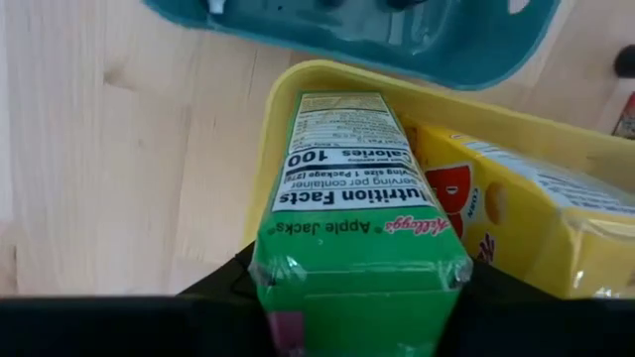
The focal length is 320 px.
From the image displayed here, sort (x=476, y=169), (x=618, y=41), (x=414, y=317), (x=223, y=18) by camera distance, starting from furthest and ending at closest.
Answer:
(x=618, y=41) > (x=223, y=18) > (x=476, y=169) > (x=414, y=317)

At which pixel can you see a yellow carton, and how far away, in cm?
(525, 214), 7.4 cm

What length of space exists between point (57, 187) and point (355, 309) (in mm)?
209

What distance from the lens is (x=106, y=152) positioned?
0.605ft

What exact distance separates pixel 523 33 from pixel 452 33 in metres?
0.044

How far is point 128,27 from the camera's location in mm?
163

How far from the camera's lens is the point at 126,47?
6.55 inches

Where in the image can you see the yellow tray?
(297, 84)

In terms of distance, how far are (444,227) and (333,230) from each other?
21 millimetres

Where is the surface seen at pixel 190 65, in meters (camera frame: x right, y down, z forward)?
(-0.066, -0.059, 0.171)

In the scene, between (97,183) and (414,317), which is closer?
(414,317)

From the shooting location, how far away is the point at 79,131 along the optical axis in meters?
0.180

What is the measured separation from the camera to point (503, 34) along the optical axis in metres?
0.132

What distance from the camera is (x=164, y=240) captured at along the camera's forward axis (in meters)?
0.206

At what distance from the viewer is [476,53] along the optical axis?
5.60 inches

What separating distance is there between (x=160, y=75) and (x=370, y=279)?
16.6cm

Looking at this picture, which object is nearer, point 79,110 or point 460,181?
point 460,181

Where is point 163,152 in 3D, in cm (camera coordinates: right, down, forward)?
(-8.8, -1.4, 18.6)

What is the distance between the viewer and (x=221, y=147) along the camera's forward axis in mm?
187
